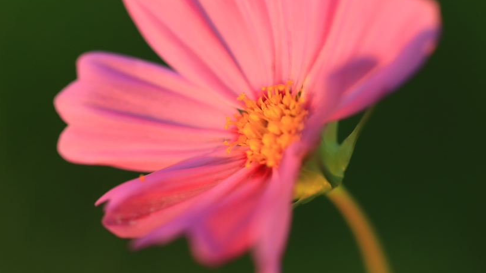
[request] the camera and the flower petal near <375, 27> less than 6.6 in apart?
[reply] yep
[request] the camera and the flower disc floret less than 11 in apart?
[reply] yep
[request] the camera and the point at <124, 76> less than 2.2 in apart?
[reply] nope
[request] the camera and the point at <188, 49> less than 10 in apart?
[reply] yep
